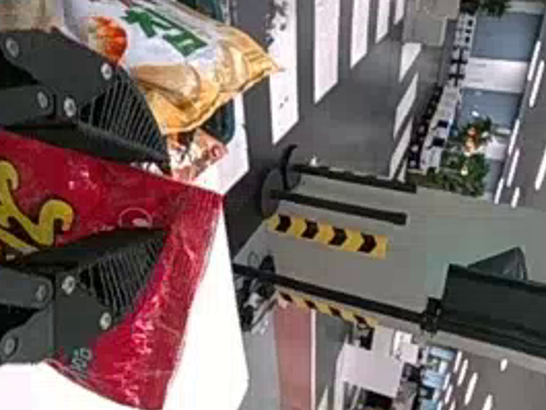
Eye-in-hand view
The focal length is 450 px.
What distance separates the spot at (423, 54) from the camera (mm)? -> 8678 millimetres, roughly.
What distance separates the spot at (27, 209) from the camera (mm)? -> 259 millimetres, roughly.
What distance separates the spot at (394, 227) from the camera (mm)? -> 2892 millimetres, roughly.
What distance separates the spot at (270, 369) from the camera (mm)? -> 3759 millimetres, roughly.
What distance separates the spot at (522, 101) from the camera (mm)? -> 12985 millimetres, roughly.
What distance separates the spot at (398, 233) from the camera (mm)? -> 2837 millimetres, roughly.
